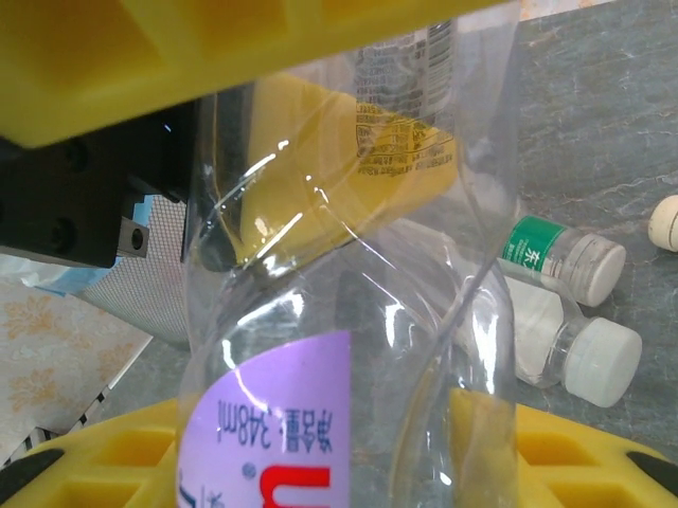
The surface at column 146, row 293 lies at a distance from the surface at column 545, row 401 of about 320 millimeters.
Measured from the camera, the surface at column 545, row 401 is 237 millimeters away.
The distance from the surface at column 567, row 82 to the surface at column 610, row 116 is 75 millimeters.
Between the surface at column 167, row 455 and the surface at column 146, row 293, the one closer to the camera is the surface at column 167, row 455.
